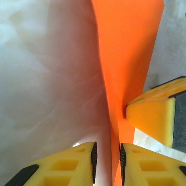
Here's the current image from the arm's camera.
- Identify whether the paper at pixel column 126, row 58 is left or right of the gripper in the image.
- right
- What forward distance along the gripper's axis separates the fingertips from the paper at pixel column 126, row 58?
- 0.062 m
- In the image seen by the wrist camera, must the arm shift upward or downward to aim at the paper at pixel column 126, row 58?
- up
